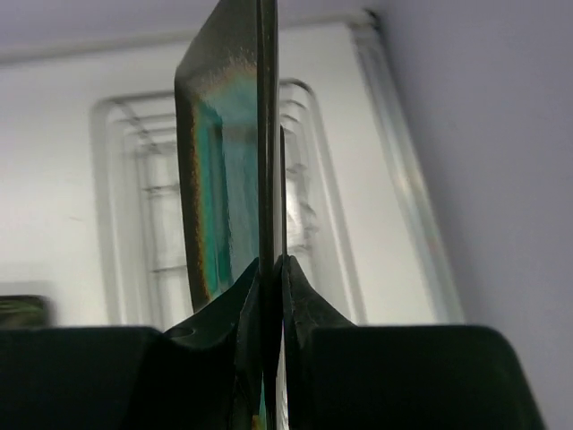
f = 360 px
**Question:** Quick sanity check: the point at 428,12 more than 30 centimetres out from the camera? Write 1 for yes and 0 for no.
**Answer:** 1

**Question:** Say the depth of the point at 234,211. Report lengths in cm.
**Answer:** 23.0 centimetres

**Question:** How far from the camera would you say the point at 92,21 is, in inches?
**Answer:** 19.8 inches

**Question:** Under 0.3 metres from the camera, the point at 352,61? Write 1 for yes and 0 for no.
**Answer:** 0

